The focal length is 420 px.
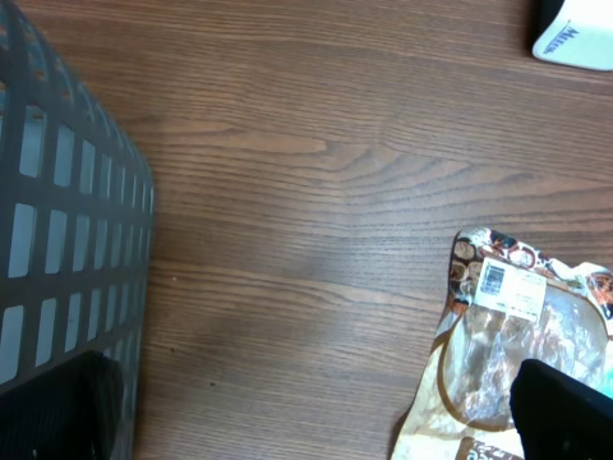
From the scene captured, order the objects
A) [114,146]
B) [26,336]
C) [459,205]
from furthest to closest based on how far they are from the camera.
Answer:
[459,205] > [114,146] > [26,336]

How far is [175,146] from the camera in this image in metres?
0.364

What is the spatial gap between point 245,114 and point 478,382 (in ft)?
0.970

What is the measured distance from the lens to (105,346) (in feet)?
0.773

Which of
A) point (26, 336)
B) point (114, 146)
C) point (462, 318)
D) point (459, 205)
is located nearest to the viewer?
point (26, 336)

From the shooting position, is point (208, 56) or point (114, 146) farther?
point (208, 56)

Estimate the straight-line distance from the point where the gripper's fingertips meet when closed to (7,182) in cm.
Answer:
11.3

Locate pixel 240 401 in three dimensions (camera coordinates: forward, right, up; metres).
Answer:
(0.351, -0.056, -0.146)

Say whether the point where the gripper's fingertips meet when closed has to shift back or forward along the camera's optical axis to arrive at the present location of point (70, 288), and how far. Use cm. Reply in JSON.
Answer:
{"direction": "forward", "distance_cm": 9.0}

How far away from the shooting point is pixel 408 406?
1.157 feet

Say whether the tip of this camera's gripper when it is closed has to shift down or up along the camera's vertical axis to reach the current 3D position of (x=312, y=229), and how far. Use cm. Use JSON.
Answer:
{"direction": "up", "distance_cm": 3.5}

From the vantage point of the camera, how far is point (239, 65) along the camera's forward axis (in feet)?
1.211

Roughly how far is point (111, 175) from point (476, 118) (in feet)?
0.997

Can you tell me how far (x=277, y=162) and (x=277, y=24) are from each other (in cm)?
12.6

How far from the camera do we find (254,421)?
351 millimetres

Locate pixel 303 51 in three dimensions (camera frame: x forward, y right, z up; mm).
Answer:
(371, -3, 159)

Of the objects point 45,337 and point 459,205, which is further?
point 459,205

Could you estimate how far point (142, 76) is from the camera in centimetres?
36.7

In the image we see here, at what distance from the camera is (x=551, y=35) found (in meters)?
0.339

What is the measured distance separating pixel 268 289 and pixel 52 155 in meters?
0.223

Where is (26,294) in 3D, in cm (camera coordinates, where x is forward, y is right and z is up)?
(14.8, -10.0, -2.3)

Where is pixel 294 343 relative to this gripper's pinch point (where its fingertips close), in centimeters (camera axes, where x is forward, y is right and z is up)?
(26.0, -1.1, -6.3)

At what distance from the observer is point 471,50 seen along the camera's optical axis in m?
0.373

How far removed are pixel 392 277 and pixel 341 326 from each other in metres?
0.061

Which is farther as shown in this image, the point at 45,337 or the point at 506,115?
the point at 506,115

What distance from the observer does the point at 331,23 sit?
0.373 metres

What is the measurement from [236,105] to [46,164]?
0.231 meters
